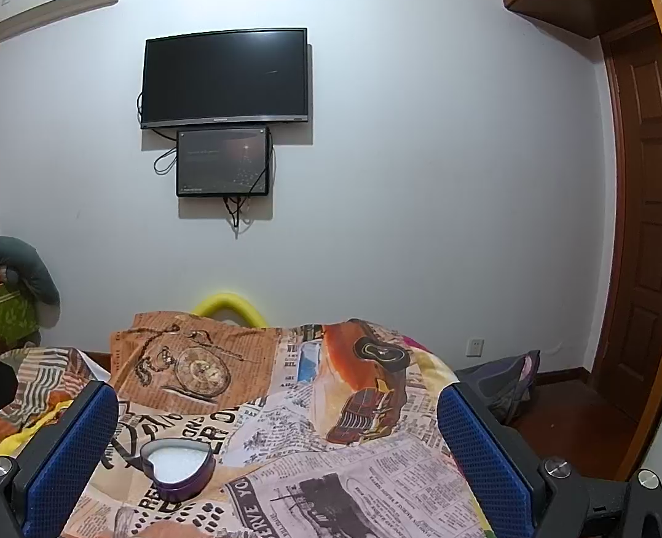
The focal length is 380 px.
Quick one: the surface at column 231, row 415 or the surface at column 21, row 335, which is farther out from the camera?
surface at column 21, row 335
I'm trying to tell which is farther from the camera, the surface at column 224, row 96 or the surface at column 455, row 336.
surface at column 455, row 336
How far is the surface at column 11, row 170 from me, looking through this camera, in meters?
1.42
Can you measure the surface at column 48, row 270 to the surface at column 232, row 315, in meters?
1.00
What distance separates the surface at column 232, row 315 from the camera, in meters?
1.62
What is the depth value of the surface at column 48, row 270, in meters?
1.52
